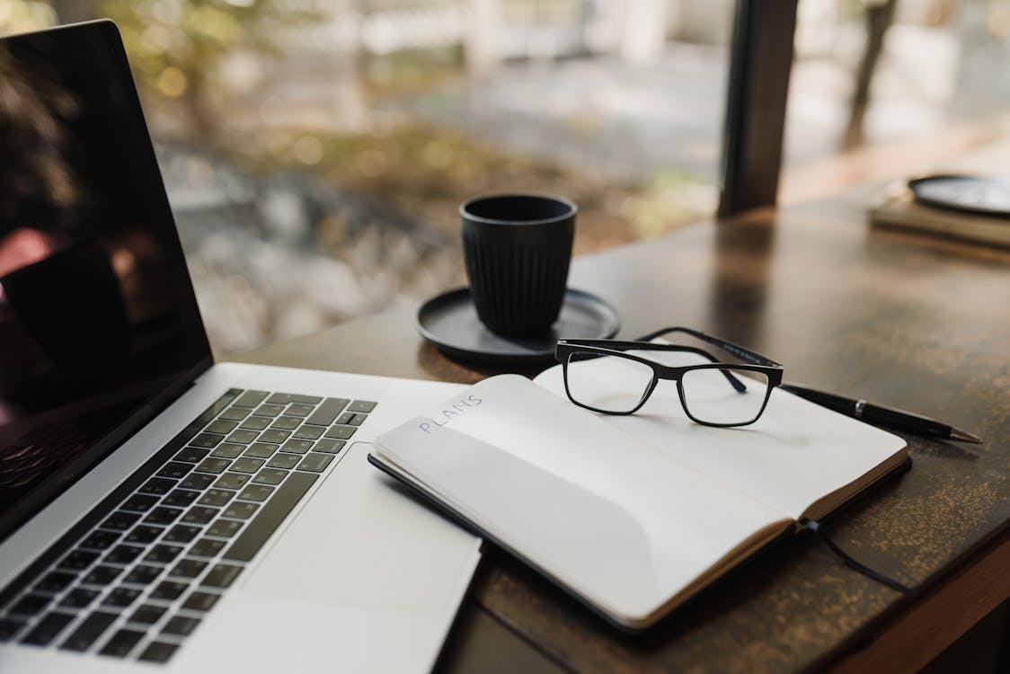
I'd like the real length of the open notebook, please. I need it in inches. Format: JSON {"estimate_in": 10.8}
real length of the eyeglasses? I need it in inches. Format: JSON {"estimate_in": 5.4}
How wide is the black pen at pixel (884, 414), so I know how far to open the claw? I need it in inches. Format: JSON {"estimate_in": 0.4}
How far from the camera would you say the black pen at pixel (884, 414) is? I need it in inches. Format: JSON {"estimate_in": 25.4}
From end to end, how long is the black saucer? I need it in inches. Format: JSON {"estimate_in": 5.8}
